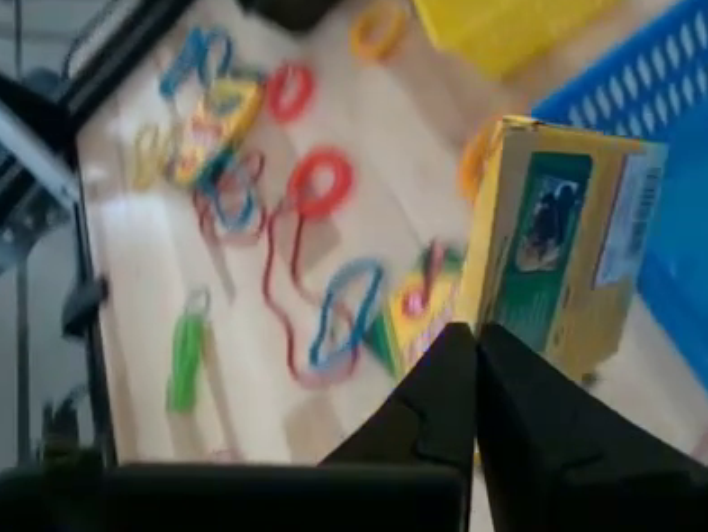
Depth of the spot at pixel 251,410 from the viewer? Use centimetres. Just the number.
37.8
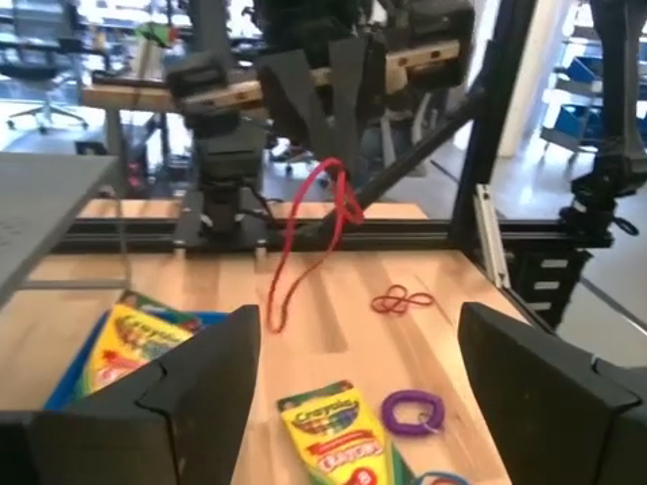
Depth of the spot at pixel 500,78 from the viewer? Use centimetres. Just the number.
55.7
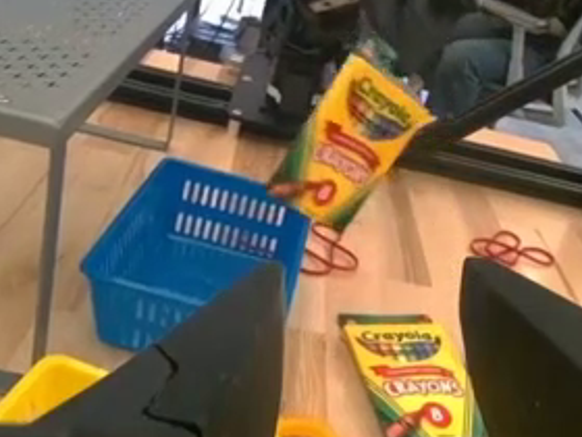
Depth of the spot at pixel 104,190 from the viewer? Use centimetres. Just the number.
54.7
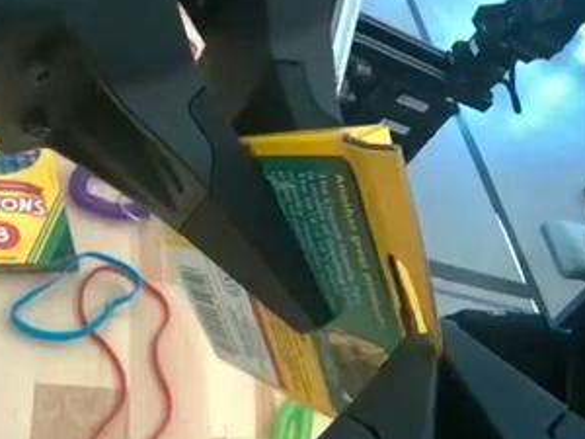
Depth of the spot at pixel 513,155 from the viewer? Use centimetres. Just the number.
290.8
